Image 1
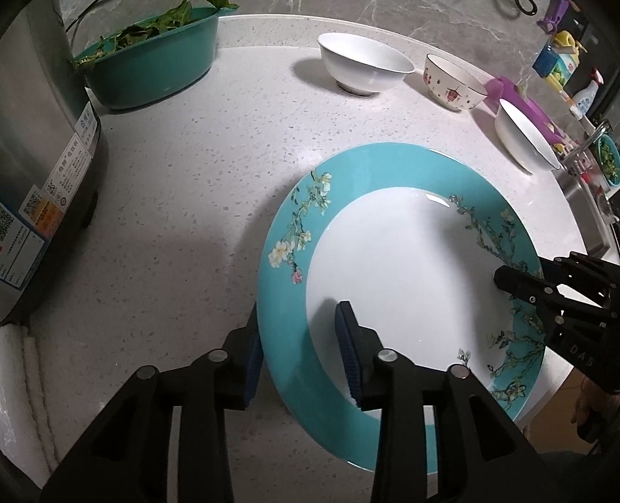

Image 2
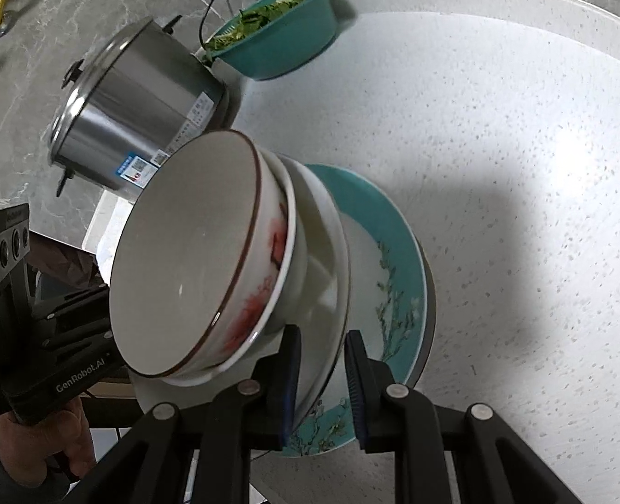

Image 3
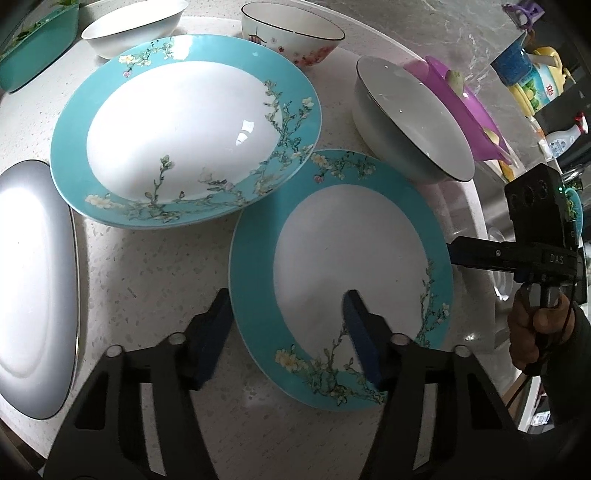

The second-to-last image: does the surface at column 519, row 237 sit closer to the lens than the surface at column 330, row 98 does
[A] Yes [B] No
A
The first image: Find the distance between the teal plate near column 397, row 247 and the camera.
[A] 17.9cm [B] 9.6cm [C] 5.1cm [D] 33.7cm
A
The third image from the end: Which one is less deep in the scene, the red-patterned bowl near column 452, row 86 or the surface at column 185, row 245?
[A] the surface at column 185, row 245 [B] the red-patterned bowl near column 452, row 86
A
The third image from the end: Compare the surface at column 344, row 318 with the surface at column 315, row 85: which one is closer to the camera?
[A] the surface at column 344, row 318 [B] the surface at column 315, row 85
A
